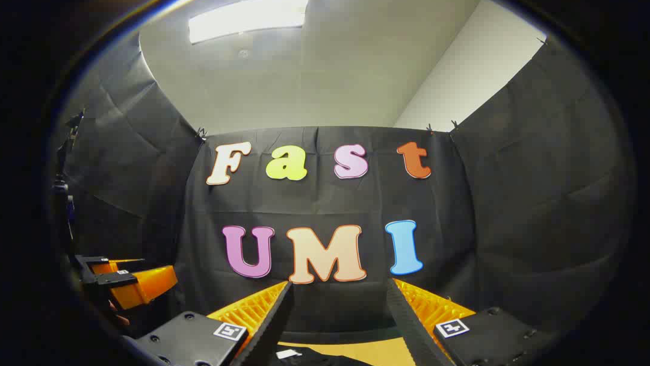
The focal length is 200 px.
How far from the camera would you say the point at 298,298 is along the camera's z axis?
748 millimetres

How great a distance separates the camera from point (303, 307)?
0.727 meters

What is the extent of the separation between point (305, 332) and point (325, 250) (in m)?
0.484

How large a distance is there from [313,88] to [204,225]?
190.9 cm

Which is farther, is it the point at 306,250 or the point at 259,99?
the point at 259,99

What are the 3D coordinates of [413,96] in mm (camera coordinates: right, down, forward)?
(1058, -1273, 2085)

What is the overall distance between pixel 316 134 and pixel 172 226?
1.049m

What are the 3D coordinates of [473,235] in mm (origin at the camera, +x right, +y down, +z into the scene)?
(827, 299, 834)

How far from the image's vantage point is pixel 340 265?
0.813 meters

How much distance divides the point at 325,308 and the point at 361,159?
0.902 meters

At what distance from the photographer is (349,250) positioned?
84.6 centimetres

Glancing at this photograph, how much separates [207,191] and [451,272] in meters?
1.433

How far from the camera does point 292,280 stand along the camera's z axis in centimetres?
79.0

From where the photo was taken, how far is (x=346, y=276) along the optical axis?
788 mm

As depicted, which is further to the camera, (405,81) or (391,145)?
(405,81)

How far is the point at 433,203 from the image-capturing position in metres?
0.942

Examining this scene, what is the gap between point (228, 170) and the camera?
1083 mm

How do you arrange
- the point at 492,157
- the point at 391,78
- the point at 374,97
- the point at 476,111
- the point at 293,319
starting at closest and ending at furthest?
the point at 293,319
the point at 492,157
the point at 476,111
the point at 391,78
the point at 374,97

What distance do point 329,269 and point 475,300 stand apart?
2.884ft

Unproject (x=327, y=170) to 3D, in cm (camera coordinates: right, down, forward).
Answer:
(1.2, -7.8, 106.6)

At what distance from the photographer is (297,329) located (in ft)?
2.208

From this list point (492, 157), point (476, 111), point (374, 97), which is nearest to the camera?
point (492, 157)

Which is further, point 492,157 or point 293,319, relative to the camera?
point 492,157
